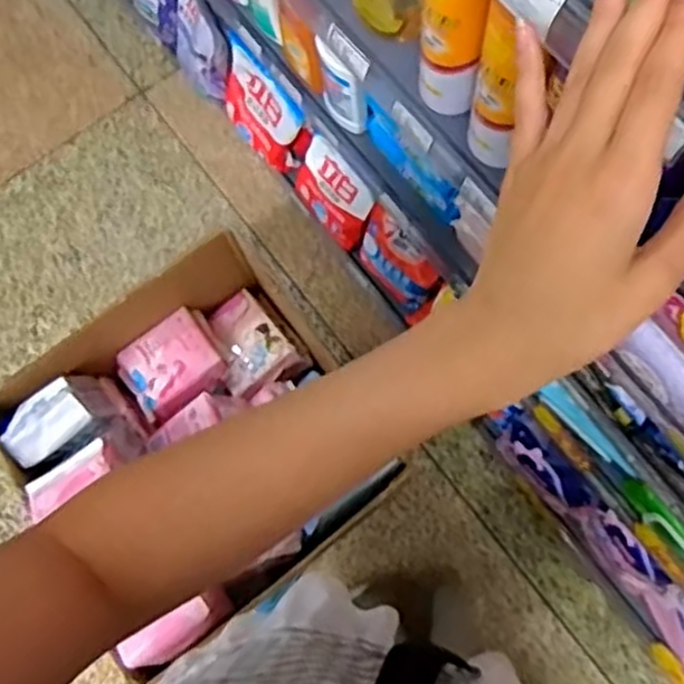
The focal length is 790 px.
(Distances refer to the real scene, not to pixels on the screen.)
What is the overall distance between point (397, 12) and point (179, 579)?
568 millimetres

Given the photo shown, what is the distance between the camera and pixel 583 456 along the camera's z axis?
44.22 inches

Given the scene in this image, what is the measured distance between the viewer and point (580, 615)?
1.438 m

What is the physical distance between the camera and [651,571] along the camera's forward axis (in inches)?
45.69

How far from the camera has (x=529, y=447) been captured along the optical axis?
4.016ft

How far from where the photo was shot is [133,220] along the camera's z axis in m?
1.582

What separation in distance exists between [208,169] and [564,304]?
142.4cm

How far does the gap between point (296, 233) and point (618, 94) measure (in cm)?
135.8

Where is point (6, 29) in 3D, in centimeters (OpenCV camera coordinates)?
(-75.4, -71.2, 171.2)

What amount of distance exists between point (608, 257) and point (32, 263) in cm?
149.2

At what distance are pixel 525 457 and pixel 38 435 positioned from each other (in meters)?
0.721

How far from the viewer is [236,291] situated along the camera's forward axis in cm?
106.7

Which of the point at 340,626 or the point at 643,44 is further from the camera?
the point at 340,626

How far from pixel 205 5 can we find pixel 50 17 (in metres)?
0.575

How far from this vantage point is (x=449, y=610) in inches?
38.19

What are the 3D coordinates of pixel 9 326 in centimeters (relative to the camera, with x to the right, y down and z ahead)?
(-63.7, -4.4, 155.6)

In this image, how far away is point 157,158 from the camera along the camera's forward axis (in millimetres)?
1626

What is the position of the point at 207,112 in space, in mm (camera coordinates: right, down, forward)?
(-282, -494, 1617)

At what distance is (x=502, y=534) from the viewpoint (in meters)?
1.462
